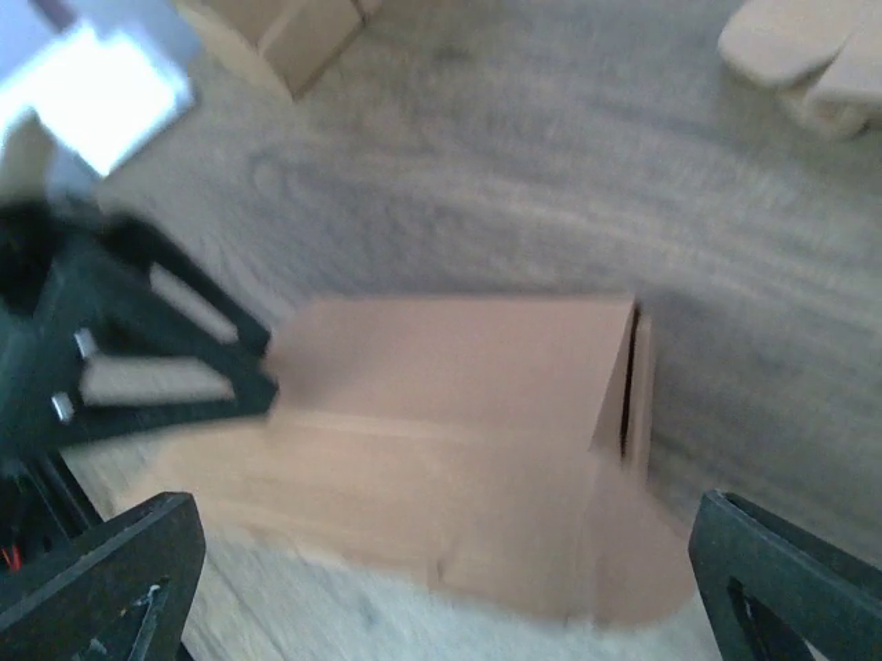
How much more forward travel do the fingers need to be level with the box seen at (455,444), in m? Looks like 0.069 metres.
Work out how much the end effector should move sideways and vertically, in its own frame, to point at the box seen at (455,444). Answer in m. It's 0.003 metres to the right and 0.035 metres down.
